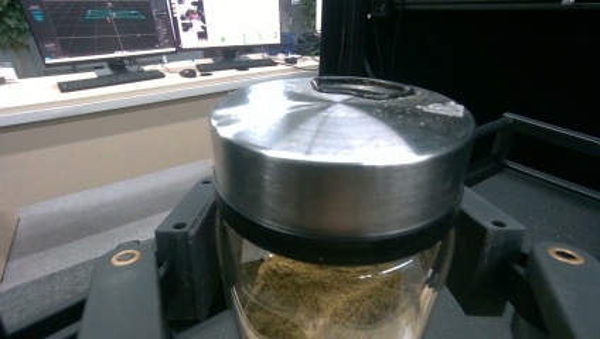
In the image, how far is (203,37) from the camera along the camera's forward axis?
5.375ft

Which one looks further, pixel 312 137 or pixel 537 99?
pixel 537 99

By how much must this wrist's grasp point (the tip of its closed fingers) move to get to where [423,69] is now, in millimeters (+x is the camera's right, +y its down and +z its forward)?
(463, -382, 1039)

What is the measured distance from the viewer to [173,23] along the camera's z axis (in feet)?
5.152

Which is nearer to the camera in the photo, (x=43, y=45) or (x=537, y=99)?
(x=537, y=99)

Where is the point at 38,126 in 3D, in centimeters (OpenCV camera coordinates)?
(-96.1, -15.9, 112.7)

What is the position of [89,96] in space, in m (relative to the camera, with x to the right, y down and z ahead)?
(-0.823, -0.287, 1.203)

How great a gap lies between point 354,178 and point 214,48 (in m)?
1.822

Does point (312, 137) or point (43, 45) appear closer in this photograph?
point (312, 137)

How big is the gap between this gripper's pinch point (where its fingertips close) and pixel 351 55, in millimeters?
1229

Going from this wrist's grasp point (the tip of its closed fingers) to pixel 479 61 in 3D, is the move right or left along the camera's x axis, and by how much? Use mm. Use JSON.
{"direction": "right", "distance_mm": 581}

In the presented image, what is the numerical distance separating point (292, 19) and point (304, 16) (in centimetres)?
26.9

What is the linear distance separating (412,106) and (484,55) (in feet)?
3.686

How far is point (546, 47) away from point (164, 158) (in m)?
1.461

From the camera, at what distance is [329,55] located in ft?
4.142

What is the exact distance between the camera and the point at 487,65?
0.979m

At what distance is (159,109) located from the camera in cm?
131.2

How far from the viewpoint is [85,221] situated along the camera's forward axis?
1631mm

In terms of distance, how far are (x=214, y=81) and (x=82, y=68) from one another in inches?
26.47

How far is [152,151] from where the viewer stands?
1.375 m

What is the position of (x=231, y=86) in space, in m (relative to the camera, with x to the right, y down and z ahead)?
(-0.308, -0.381, 1.415)

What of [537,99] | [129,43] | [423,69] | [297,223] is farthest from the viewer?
[129,43]

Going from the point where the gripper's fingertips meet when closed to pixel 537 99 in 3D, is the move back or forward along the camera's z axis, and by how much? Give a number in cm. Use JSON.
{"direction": "forward", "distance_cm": 78.0}

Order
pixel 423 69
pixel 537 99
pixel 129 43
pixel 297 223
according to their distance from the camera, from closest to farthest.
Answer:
pixel 297 223 < pixel 537 99 < pixel 423 69 < pixel 129 43

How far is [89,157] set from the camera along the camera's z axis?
1.261 metres

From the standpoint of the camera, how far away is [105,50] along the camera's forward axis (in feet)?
4.692

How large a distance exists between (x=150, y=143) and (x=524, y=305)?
4.850 ft
